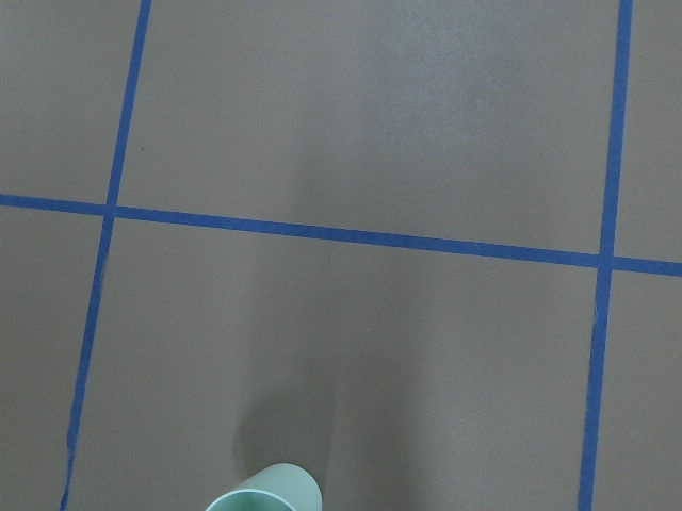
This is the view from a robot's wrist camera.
In camera coordinates, pixel (79, 202) has a depth of 43.1 cm.
From the viewpoint of this photo, pixel (453, 414) is 37.4 cm away.
Pixel (356, 348) is at a depth of 38.8 cm.
The actual distance between pixel (319, 175) and pixel (79, 202) is close to 21.4 cm.
From the lens, pixel (589, 126) is about 37.9 cm away.
The camera is separated from pixel (113, 59) by 44.0 cm.
The 3D distance between pixel (453, 414) and pixel (113, 59) comes to 42.0 cm.
Pixel (319, 175) appears at a camera distance of 40.5 cm.
